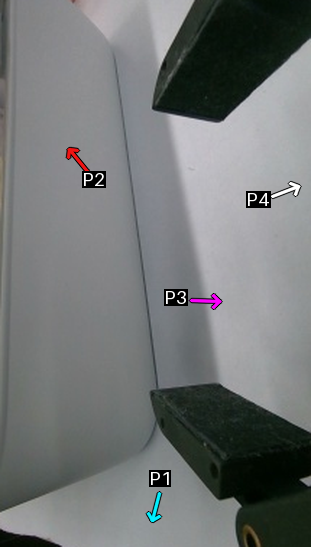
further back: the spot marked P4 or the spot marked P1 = The spot marked P1.
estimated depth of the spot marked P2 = 0.159 meters.
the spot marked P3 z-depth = 0.139 meters.
